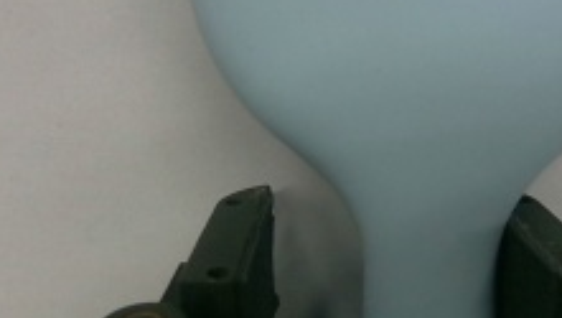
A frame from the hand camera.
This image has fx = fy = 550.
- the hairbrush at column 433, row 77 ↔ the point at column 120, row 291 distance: 76 millimetres
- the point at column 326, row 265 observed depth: 111 millimetres
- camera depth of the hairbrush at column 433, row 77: 71 millimetres
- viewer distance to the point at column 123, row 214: 113 millimetres
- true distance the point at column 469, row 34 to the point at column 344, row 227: 53 millimetres
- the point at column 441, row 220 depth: 76 millimetres
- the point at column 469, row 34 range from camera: 69 millimetres
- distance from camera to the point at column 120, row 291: 112 millimetres
